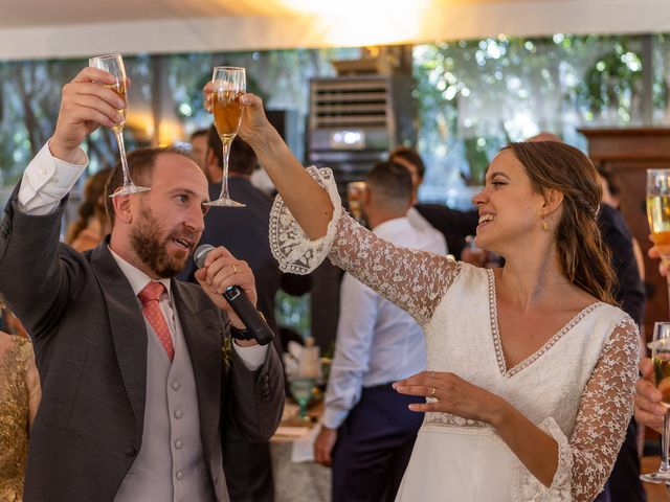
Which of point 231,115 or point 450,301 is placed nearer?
point 231,115

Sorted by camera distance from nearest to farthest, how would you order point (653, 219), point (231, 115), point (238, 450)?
point (231, 115), point (653, 219), point (238, 450)

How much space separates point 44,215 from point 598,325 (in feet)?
3.92

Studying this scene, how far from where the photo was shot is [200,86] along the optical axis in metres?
8.47

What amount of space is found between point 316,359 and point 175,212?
2.24 metres

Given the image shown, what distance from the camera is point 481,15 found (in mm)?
7613

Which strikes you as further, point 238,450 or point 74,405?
point 238,450

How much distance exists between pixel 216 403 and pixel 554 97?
635 cm

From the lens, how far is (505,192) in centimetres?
208

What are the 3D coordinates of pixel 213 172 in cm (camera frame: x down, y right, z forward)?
(-31, -48, 358)

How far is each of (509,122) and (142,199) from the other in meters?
6.23

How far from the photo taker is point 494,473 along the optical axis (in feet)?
6.49

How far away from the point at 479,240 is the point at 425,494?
23.0 inches

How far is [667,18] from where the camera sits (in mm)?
7406

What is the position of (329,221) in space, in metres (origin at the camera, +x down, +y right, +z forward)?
(-0.06, -0.01, 1.92)

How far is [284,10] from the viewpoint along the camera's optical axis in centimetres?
783

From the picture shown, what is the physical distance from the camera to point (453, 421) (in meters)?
2.04

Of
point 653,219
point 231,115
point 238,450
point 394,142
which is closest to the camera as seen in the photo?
point 231,115

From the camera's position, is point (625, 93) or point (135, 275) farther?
point (625, 93)

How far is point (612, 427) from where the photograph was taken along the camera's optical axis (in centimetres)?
189

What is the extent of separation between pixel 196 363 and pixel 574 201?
948 millimetres

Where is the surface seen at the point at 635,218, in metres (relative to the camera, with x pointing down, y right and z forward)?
(-0.23, 2.09, 6.35)

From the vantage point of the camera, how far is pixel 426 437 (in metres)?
2.06
